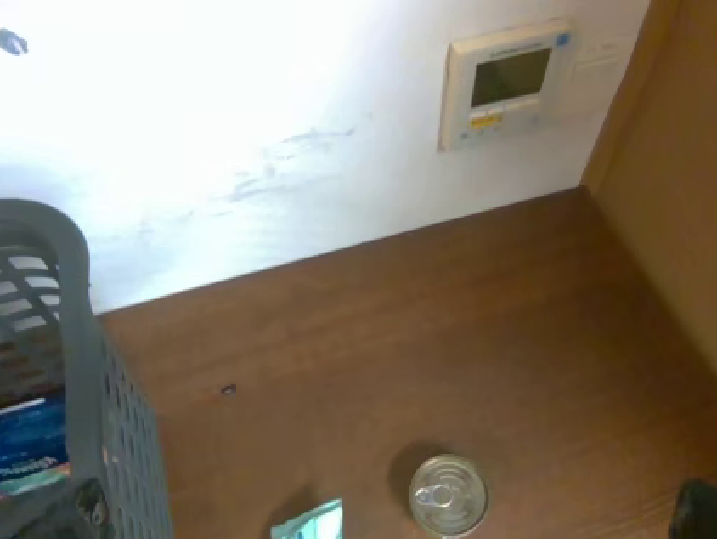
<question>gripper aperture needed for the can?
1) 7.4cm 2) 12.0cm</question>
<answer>1) 7.4cm</answer>
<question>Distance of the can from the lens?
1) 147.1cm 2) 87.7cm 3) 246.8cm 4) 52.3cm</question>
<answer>4) 52.3cm</answer>
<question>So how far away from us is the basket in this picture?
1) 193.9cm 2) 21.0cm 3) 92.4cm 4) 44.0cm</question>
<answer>4) 44.0cm</answer>
